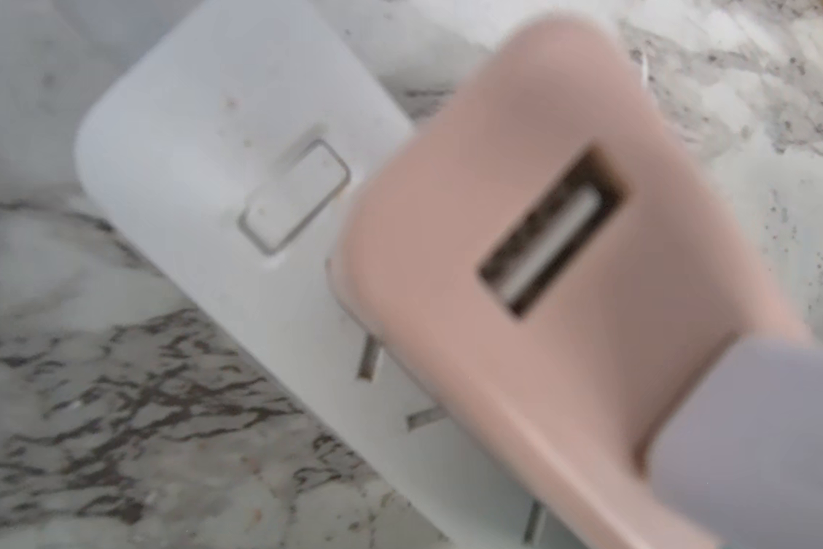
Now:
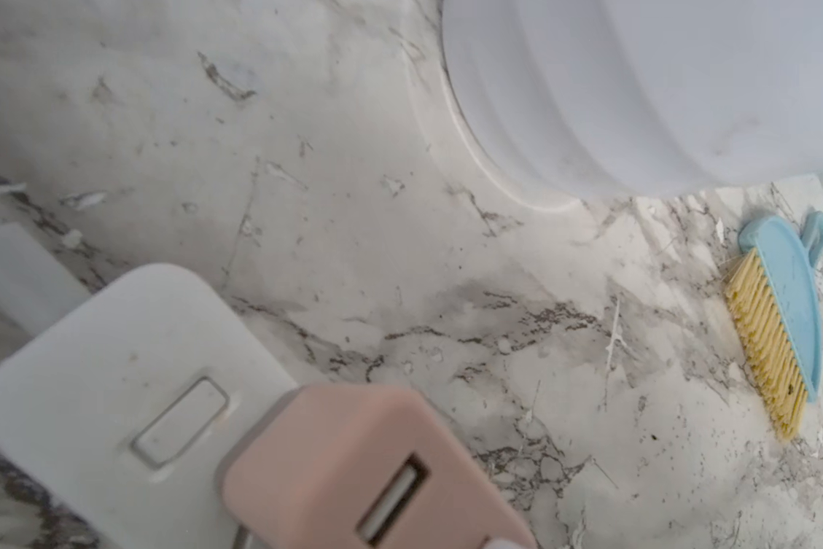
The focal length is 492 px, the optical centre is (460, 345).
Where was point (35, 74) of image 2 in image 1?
out of view
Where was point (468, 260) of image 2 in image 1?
[365, 48]
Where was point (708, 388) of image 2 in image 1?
[816, 157]
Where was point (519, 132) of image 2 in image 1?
out of view
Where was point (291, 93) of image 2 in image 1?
out of view
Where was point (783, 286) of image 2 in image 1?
out of view
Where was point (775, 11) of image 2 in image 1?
out of view
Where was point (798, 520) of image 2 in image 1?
out of view
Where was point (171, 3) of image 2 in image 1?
out of view
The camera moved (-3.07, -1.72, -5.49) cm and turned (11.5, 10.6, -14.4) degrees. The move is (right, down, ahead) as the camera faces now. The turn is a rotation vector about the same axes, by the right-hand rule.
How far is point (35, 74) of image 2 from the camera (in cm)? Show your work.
Match in image 1: out of view, so can't triangulate
Depth ≈ 10.2 cm
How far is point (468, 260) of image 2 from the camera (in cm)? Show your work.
Match in image 1: (365, 48)
Lens distortion: small, but non-square pixels can throw off triangulation
Depth ≈ 16.7 cm
